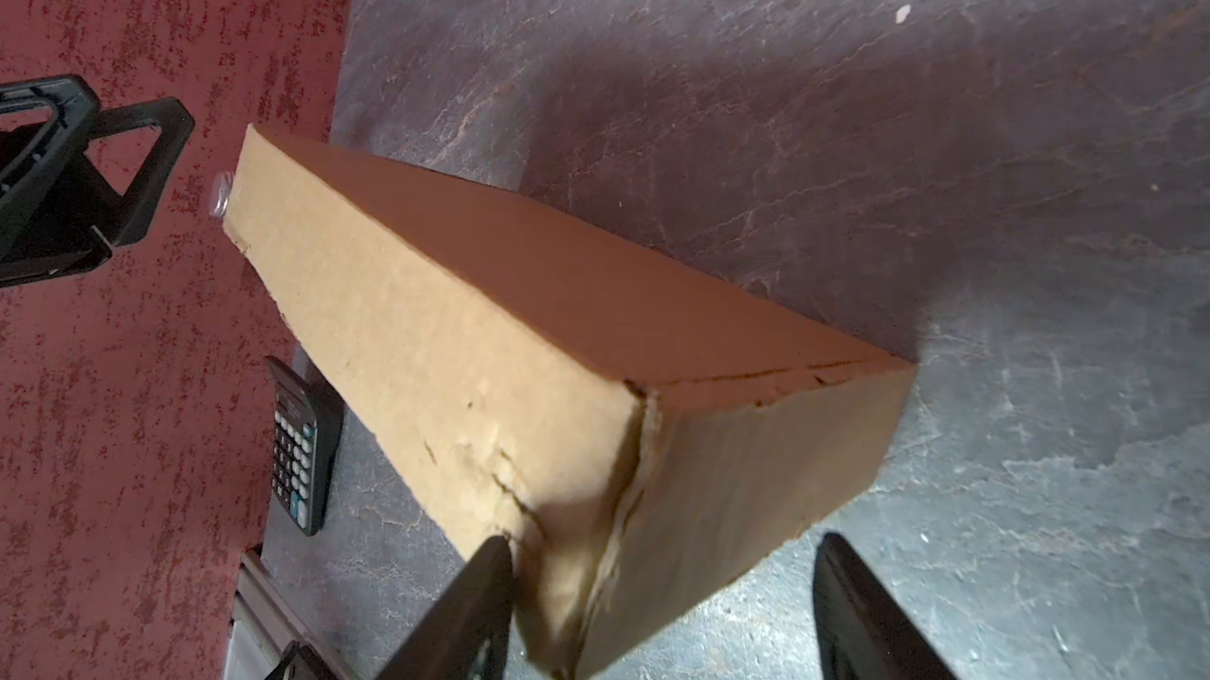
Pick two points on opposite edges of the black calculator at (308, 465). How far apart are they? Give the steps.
Physical size ≈ 13.9 cm
Edge pixels: (304, 380), (313, 534)
Size in the image = √((313 - 304)² + (534 - 380)²) = 154 px
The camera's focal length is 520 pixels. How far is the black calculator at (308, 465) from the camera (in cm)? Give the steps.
Depth = focal length · physical size / size in the image = 520 · 13.9 / 154 = 46.9 cm
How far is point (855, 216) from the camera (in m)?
0.23
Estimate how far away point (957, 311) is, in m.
0.20
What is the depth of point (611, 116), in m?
0.33
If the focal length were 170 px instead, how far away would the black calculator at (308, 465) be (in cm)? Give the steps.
Depth = focal length · physical size / size in the image = 170 · 13.9 / 154 = 15.3 cm
